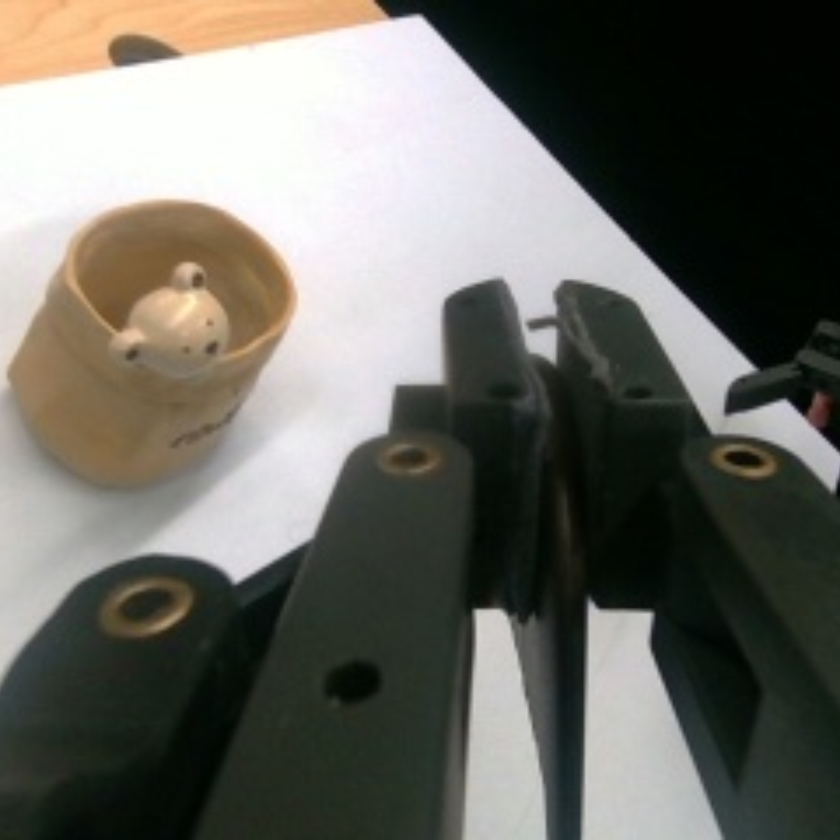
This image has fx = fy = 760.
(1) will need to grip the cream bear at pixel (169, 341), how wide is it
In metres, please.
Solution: 0.028 metres
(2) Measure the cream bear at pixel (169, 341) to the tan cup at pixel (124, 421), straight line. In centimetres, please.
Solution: 5.1 centimetres
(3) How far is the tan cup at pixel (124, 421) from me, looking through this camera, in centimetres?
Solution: 25.0 centimetres
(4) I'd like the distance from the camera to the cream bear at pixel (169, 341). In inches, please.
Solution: 8.5 inches
